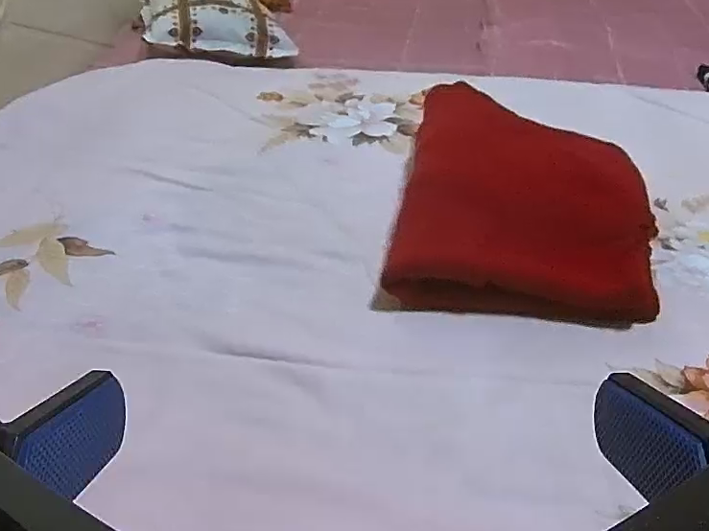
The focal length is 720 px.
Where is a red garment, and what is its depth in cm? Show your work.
Location: (518, 216)
Edges: (404, 192), (652, 211)
Span in pixels = sqrt((652 - 404)**2 + (211 - 192)**2) = 249 px
True span ~ 21.4 cm
Depth = focal length * true span / span in pixels = 720 * 21.4 / 249 = 61.9 cm
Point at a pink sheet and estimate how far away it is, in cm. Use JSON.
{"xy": [609, 26], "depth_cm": 170.9}
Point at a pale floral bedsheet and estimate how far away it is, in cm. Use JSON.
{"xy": [182, 229], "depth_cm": 64.1}
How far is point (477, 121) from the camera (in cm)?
68.8
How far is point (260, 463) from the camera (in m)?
0.42
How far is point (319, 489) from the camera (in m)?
0.40
